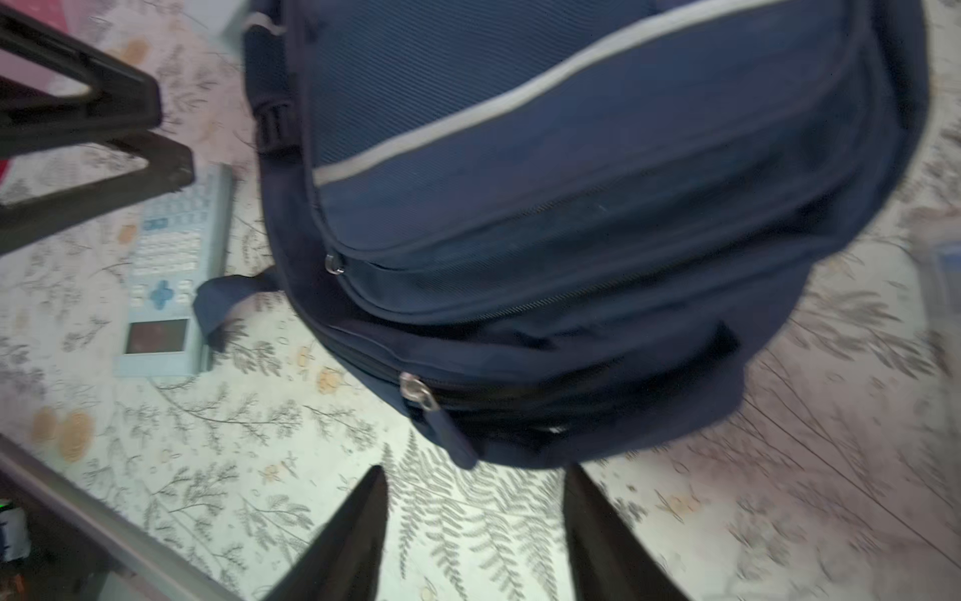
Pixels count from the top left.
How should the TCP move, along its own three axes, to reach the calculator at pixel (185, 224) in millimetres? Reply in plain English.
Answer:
235mm left, 10mm up and 212mm forward to reach the calculator at pixel (185, 224).
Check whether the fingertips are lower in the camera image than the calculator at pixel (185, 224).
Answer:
Yes.
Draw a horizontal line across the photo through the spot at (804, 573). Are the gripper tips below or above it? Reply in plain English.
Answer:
The gripper tips appear above the spot at (804, 573) in the photo.
